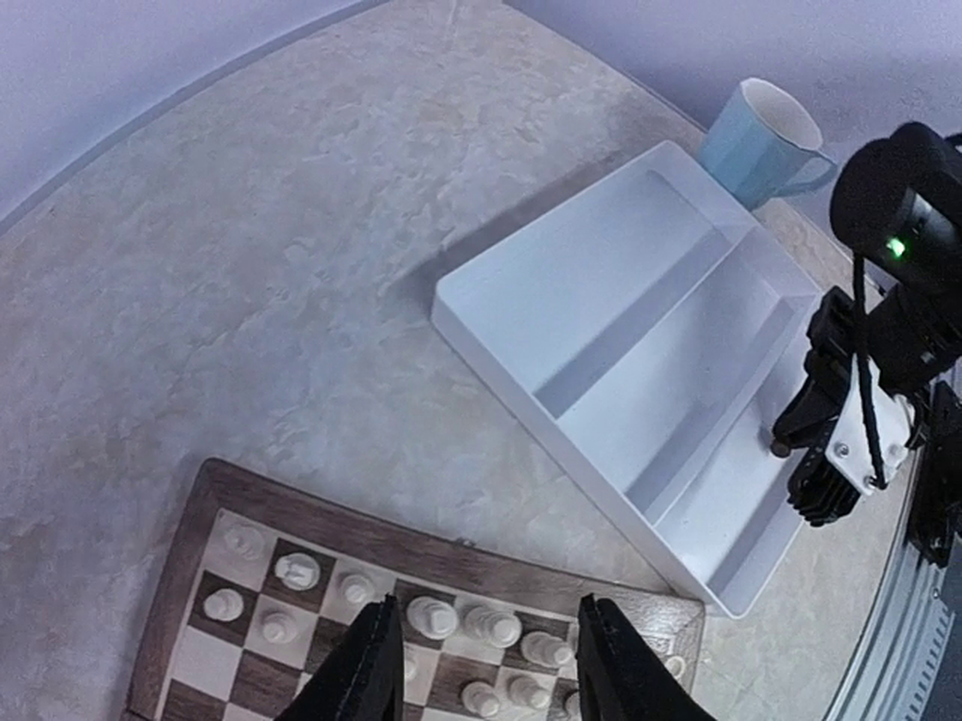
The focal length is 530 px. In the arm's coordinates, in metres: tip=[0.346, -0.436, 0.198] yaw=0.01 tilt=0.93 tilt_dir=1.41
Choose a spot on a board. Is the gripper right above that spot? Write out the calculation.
Board: at (202, 667)
Where the gripper would land: (419, 611)
Gap right in the image ≈ -0.106 m
Gap up in the image ≈ -0.037 m
Image right, in the arm's axes = (cos(yaw), sin(yaw)) = (cos(0.01), sin(0.01)) = (1.000, 0.010)
Image up, in the arm's axes = (-sin(yaw), cos(yaw)) = (-0.010, 1.000)
Move = gap right × image right + gap up × image up = -0.106 × (1.000, 0.010) + (-0.037) × (-0.010, 1.000) = (-0.106, -0.038) m
Goal = tip + move = (0.346, -0.436) + (-0.106, -0.038) = (0.240, -0.474) m
Length of the move = √((-0.106)² + (-0.038)²) = 0.113 m
Lined up (within 0.02 m)? 0.113 ≥ 0.02, so no
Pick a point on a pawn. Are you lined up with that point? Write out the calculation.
Pawn: at (478, 697)
Where the gripper would land: (419, 611)
Gap right in the image ≈ 0.028 m
Gap up in the image ≈ -0.044 m
Image right, in the arm's axes = (cos(yaw), sin(yaw)) = (cos(0.01), sin(0.01)) = (1.000, 0.010)
Image up, in the arm's axes = (-sin(yaw), cos(yaw)) = (-0.010, 1.000)
Move = gap right × image right + gap up × image up = 0.028 × (1.000, 0.010) + (-0.044) × (-0.010, 1.000) = (0.028, -0.044) m
Goal = tip + move = (0.346, -0.436) + (0.028, -0.044) = (0.374, -0.480) m
Length of the move = √(0.028² + (-0.044)²) = 0.052 m
Lined up (within 0.02 m)? 0.052 ≥ 0.02, so no
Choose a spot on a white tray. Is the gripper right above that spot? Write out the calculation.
White tray: at (633, 322)
Where the gripper would land: (419, 611)
Gap right in the image ≈ 0.147 m
Gap up in the image ≈ 0.184 m
Image right, in the arm's axes = (cos(yaw), sin(yaw)) = (cos(0.01), sin(0.01)) = (1.000, 0.010)
Image up, in the arm's axes = (-sin(yaw), cos(yaw)) = (-0.010, 1.000)
Move = gap right × image right + gap up × image up = 0.147 × (1.000, 0.010) + 0.184 × (-0.010, 1.000) = (0.145, 0.185) m
Goal = tip + move = (0.346, -0.436) + (0.145, 0.185) = (0.491, -0.251) m
Length of the move = √(0.145² + 0.185²) = 0.235 m
Lined up (within 0.02 m)? 0.235 ≥ 0.02, so no
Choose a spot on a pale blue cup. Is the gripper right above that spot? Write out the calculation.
Pale blue cup: at (759, 149)
Where the gripper would land: (419, 611)
Gap right in the image ≈ 0.241 m
Gap up in the image ≈ 0.299 m
Image right, in the arm's axes = (cos(yaw), sin(yaw)) = (cos(0.01), sin(0.01)) = (1.000, 0.010)
Image up, in the arm's axes = (-sin(yaw), cos(yaw)) = (-0.010, 1.000)
Move = gap right × image right + gap up × image up = 0.241 × (1.000, 0.010) + 0.299 × (-0.010, 1.000) = (0.238, 0.301) m
Goal = tip + move = (0.346, -0.436) + (0.238, 0.301) = (0.584, -0.135) m
Length of the move = √(0.238² + 0.301²) = 0.384 m
Lined up (within 0.02 m)? 0.384 ≥ 0.02, so no
